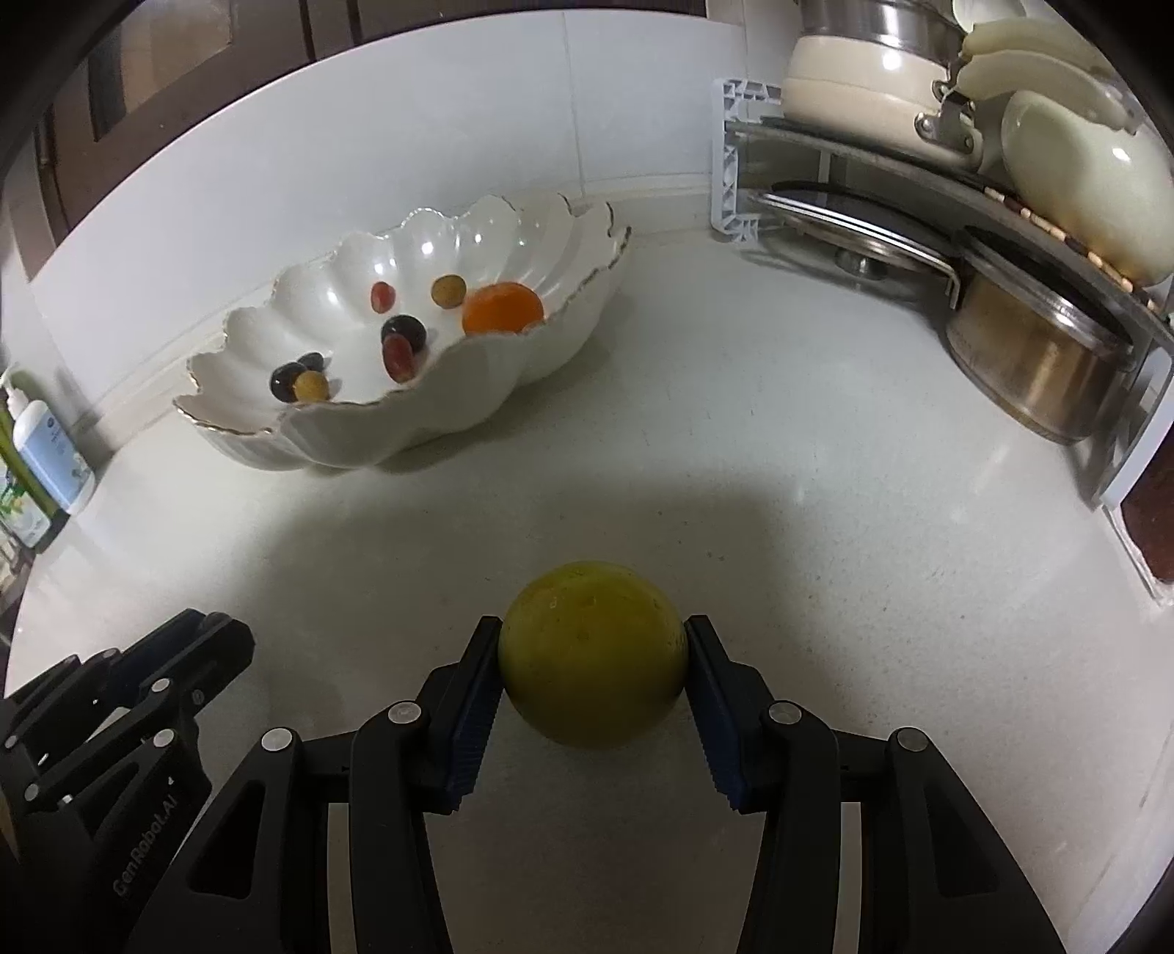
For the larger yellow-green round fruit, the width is 1.7 inches.
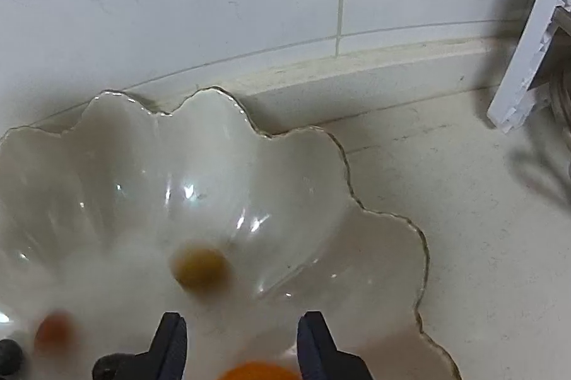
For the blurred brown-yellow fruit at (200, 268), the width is 1.3 inches.
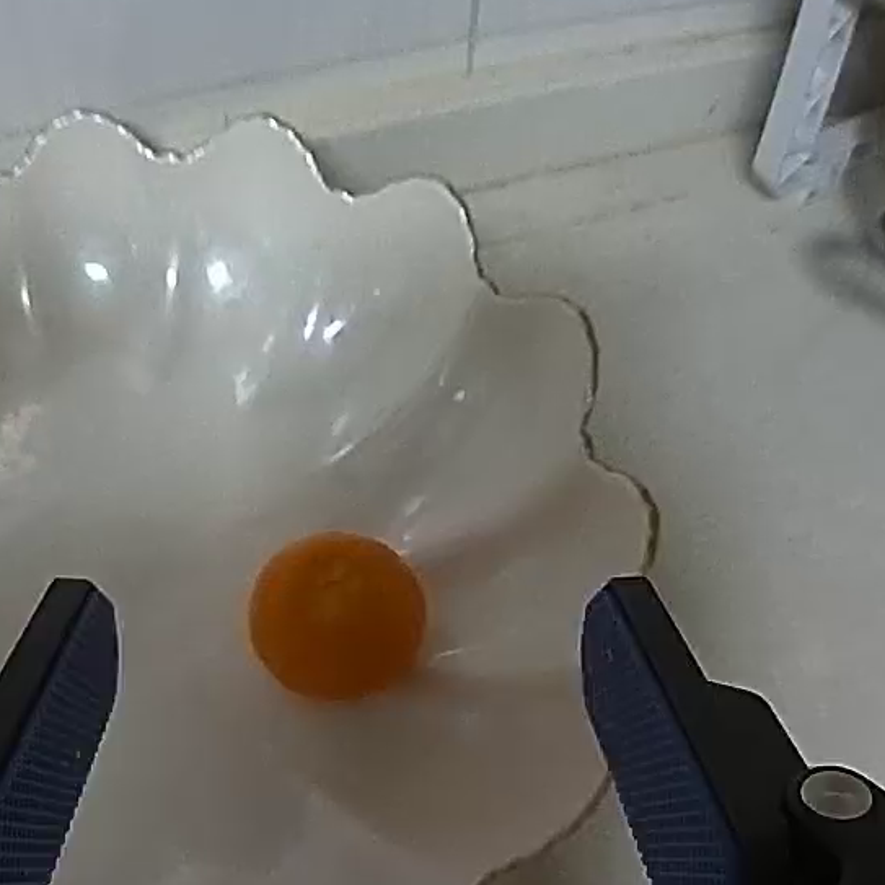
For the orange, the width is 1.9 inches.
